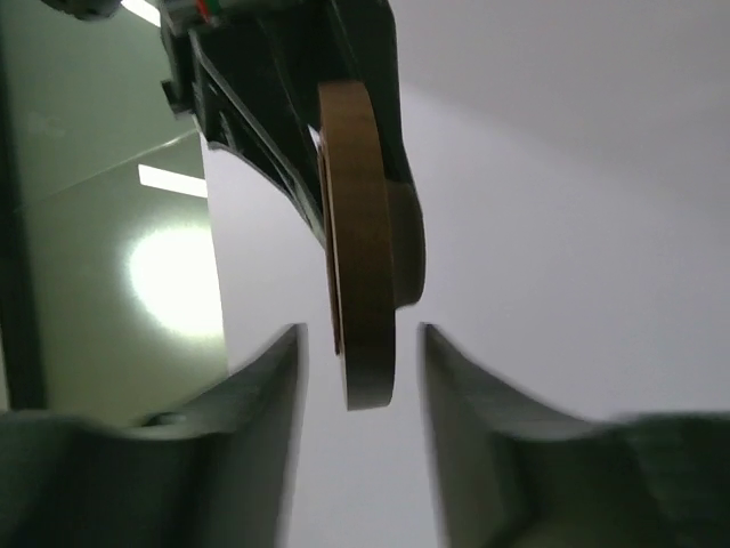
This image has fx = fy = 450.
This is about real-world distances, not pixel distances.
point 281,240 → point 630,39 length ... 605mm
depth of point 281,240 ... 804mm
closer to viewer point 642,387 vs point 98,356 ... Point 642,387
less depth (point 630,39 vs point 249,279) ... Point 630,39
